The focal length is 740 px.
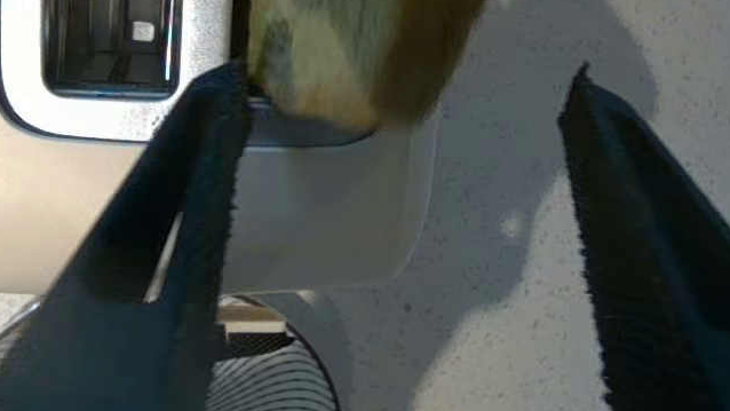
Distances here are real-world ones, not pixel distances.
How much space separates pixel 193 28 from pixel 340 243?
5.6cm

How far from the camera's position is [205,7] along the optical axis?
144 mm

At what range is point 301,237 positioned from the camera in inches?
6.32

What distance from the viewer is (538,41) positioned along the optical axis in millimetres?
375

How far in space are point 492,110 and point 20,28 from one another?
274 mm

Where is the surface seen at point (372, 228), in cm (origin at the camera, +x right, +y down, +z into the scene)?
(0.1, 0.5, 16.4)

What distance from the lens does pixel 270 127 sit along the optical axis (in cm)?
15.2

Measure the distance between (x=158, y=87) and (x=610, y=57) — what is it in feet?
0.98

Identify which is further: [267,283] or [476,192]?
[476,192]

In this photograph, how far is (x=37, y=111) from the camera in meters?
0.14

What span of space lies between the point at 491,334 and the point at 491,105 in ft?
0.41

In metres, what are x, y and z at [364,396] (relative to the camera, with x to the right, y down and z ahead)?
(-0.001, 0.099, 0.398)

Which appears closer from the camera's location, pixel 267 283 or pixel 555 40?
pixel 267 283

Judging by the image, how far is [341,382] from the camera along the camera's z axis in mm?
392

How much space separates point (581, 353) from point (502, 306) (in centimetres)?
6.0

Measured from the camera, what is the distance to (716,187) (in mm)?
424

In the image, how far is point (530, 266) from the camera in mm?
407

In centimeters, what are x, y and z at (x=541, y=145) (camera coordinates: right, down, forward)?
(9.2, -3.2, 39.1)

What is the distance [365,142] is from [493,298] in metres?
0.27

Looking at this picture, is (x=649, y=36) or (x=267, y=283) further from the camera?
(x=649, y=36)

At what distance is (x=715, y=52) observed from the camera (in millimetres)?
404
